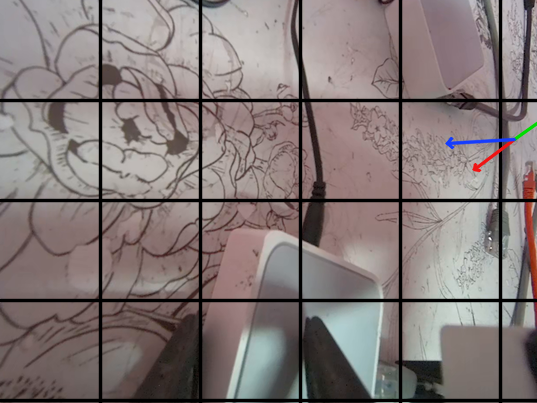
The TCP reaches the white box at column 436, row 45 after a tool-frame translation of 5 inches to the right, 3 inches up and 6 inches forward.
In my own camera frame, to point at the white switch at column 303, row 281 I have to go up.
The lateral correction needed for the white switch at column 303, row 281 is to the right.
